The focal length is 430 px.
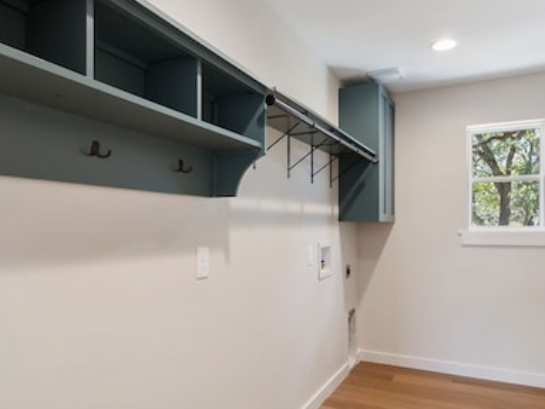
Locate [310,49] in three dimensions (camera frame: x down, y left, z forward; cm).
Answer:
(-103, -25, 299)

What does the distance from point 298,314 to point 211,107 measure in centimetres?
145

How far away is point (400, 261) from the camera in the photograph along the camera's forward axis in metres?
3.95

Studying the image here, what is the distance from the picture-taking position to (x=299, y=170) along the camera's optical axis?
2739 mm

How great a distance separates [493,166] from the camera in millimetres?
3739

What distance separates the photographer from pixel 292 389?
258 cm

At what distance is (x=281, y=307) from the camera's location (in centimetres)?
245

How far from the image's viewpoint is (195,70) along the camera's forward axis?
1.42 meters

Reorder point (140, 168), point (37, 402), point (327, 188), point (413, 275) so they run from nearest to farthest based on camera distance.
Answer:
point (37, 402), point (140, 168), point (327, 188), point (413, 275)

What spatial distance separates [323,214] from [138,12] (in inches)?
87.9

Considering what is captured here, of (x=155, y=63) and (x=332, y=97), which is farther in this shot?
(x=332, y=97)

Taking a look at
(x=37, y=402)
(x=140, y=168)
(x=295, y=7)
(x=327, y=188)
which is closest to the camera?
(x=37, y=402)

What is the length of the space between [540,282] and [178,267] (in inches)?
123

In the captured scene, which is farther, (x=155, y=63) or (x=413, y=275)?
(x=413, y=275)

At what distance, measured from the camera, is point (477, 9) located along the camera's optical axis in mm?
2502

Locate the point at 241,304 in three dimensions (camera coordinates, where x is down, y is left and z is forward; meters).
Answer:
(0.48, 0.15, 2.05)

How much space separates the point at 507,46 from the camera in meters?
3.01

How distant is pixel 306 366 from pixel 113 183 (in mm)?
1993

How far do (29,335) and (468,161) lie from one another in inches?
141

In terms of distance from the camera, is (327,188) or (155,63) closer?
(155,63)

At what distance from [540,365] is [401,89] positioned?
252 centimetres

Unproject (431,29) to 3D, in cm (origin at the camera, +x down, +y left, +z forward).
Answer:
(-105, -96, 273)

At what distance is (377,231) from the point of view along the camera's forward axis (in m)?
4.04
